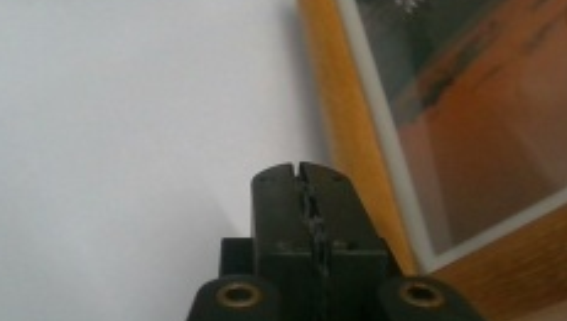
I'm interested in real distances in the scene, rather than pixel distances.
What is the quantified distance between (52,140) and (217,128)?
0.150 feet

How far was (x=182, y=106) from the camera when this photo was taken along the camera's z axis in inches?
6.11

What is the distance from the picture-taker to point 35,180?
13.8 cm

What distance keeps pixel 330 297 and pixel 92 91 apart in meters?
0.110

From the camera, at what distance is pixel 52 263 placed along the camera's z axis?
0.416 feet

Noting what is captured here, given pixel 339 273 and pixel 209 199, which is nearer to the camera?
pixel 339 273

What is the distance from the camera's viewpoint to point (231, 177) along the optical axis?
145 mm

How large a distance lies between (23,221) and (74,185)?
0.62 inches

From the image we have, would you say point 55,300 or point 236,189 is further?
point 236,189

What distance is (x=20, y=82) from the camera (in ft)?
0.504

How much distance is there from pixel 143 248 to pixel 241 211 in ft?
0.088

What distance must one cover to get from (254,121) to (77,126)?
5.0 centimetres

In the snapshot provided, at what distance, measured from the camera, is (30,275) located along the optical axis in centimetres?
12.4

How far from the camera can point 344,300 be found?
74 millimetres

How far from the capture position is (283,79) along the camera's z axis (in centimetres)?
16.4

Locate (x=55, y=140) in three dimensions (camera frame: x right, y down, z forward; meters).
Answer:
(-0.064, -0.005, 0.145)

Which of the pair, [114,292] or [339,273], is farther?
[114,292]

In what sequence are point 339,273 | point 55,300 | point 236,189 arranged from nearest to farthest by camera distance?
point 339,273 → point 55,300 → point 236,189

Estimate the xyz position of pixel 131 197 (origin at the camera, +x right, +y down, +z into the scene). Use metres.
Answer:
(-0.040, 0.010, 0.138)

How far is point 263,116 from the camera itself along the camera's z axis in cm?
15.6

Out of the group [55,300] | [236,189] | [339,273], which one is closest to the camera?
[339,273]

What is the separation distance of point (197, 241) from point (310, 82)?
6.2 centimetres

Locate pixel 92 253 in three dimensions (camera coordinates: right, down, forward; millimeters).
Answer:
(-48, 23, 129)
